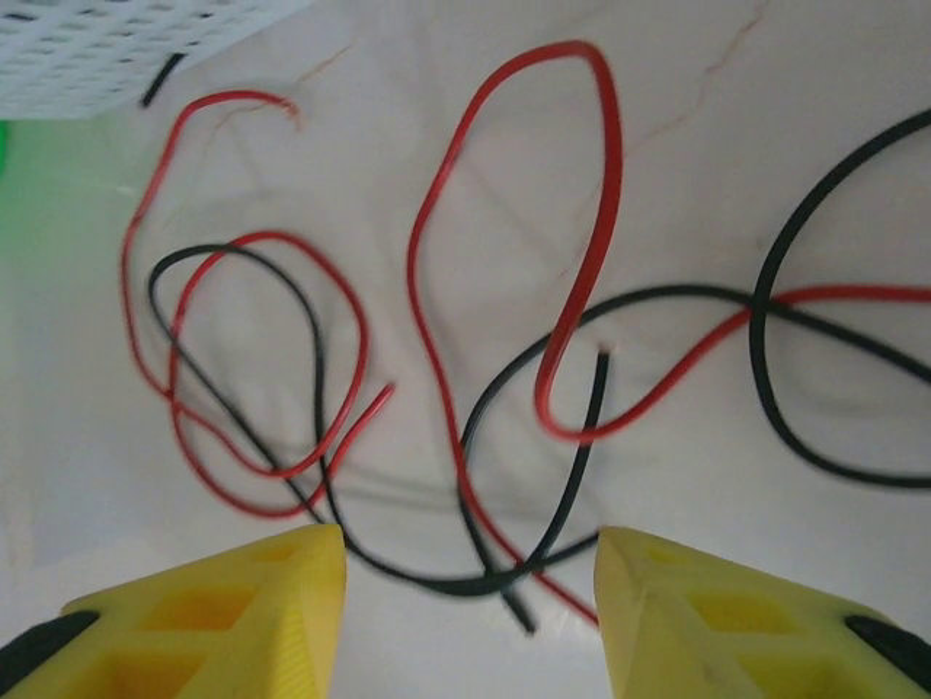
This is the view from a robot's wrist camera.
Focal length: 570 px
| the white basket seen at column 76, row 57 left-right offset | Left 4.9 in |
